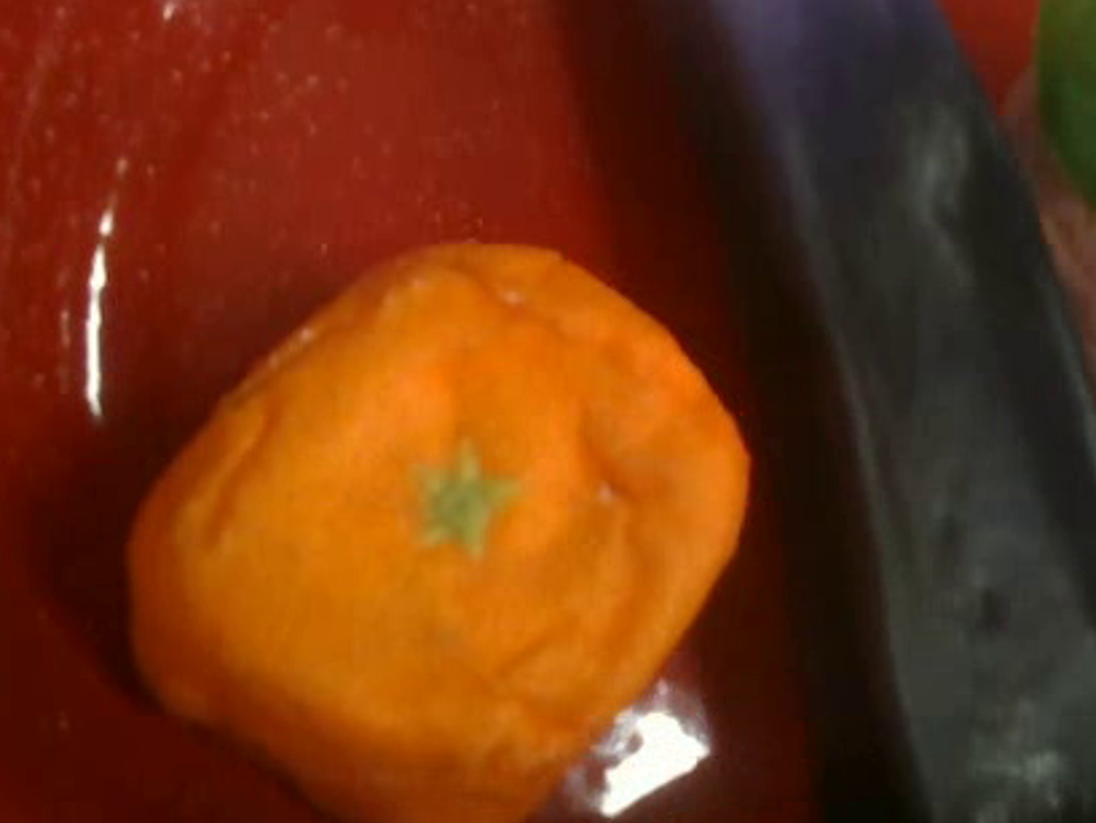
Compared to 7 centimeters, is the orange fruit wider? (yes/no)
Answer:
No.
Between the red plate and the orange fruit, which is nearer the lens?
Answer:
The orange fruit.
